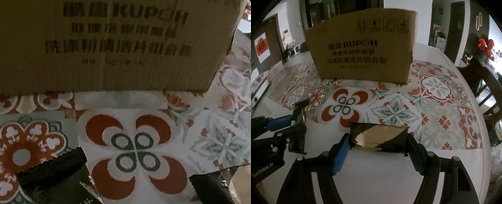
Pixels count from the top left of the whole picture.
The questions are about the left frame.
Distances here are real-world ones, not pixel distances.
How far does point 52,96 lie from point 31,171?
0.116 meters

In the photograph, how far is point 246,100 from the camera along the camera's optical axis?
28.5 centimetres

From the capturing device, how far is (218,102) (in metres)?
0.265

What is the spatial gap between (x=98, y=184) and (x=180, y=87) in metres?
0.145

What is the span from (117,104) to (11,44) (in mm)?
111

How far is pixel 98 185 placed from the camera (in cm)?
16.3

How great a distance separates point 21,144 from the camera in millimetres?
178

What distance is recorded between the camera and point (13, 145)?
0.579 ft

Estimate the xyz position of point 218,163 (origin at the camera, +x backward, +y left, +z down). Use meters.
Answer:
(-0.198, -0.084, 0.049)

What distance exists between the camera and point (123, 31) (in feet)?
0.648

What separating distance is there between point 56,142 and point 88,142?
0.086ft

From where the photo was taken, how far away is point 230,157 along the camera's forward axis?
206mm

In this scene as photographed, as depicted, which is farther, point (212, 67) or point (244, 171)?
point (212, 67)

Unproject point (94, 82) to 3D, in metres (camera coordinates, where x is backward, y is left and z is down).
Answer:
(-0.230, 0.029, -0.019)

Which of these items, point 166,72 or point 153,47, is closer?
point 153,47

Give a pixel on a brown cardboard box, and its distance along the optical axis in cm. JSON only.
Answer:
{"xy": [107, 22], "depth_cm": 18.8}

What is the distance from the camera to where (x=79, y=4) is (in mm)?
171

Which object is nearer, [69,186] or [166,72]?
[69,186]
